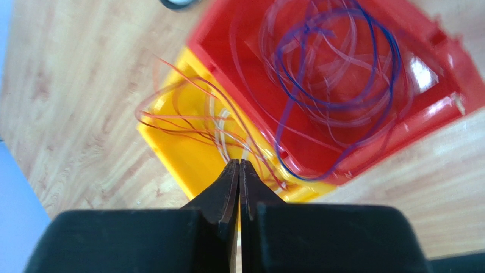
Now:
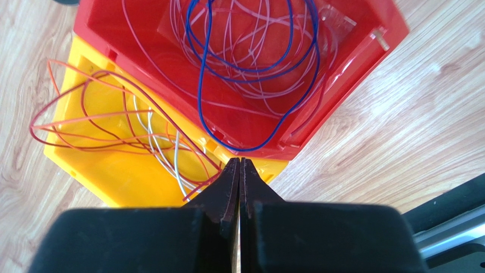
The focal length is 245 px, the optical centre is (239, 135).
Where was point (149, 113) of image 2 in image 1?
[223, 113]
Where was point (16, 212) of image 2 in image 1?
[97, 165]
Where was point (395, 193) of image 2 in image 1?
[441, 232]
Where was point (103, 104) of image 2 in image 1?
[189, 98]
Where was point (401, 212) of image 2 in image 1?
[444, 252]
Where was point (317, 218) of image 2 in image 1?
on the gripper
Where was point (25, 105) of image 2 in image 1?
[122, 83]
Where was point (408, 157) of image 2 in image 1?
[463, 202]
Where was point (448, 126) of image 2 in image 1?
out of view
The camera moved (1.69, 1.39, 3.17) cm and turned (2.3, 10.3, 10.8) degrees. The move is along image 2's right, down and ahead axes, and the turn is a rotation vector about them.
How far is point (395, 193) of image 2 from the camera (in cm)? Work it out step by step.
Same point in image 1: (441, 232)
Lens distortion: small
Without the rotation = (441, 232) rotated by (-2.3, -10.3, -10.8) degrees = (391, 199)
Shift in y = 199 - 193 = 6 px, too small to triangulate
Depth by eye ≈ 21.6 cm
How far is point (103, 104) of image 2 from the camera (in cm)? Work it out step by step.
Same point in image 1: (189, 98)
Lens distortion: small
Without the rotation = (189, 98) rotated by (-2.3, -10.3, -10.8) degrees = (136, 121)
Shift in x = 136 - 103 = 33 px
Pixels from centre = 136 - 239 = -103 px
Depth = (focal length · move right - pixels from centre · move ahead) / shift = (245 · 1.69 - (-103) · 3.17) / 33 = (414.05 - (-326.51)) / 33 = 740.56 / 33 = 22.4 cm
